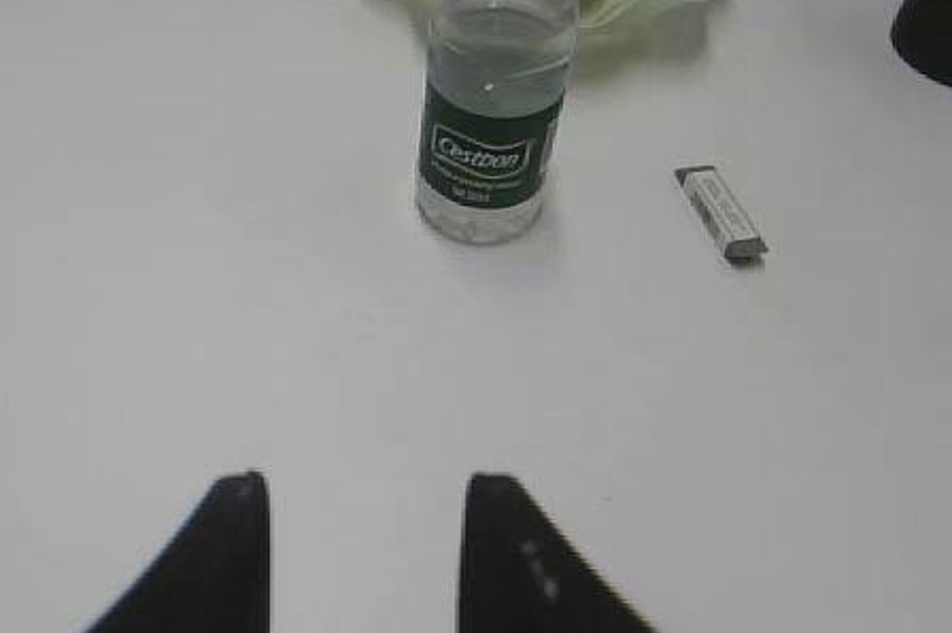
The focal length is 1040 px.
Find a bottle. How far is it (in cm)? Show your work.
Pixel: (506, 15)
Edges: (432, 24), (573, 55)
Size in the image = √((573 − 432)² + (55 − 24)²) = 144 px
Physical size ≈ 5.7 cm
Distance from the camera = focal length × physical size ÷ size in the image = 1040 × 5.7 ÷ 144 = 41.2 cm
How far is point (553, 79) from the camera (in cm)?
41.4
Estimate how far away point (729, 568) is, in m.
0.375
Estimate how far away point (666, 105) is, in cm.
54.8
